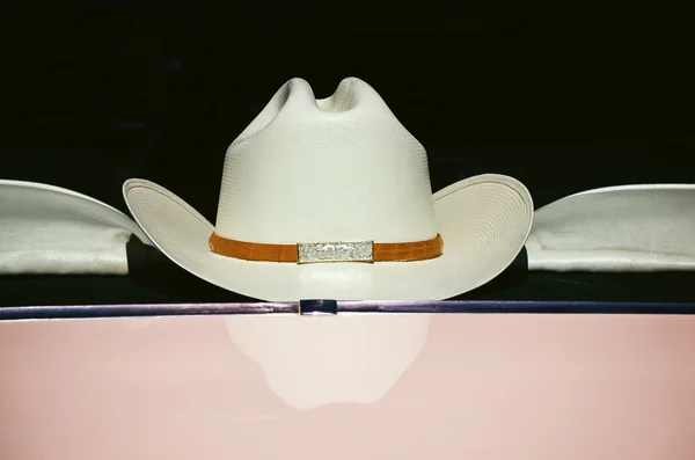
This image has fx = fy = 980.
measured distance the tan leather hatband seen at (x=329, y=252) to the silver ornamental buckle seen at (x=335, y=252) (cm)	0.4
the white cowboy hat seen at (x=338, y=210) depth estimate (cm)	69.9
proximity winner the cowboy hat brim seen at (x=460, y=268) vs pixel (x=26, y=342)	pixel (x=26, y=342)
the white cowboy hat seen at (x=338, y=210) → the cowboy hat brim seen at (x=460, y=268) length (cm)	10.3
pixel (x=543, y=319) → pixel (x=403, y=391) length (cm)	10.1
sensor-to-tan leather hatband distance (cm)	68.9
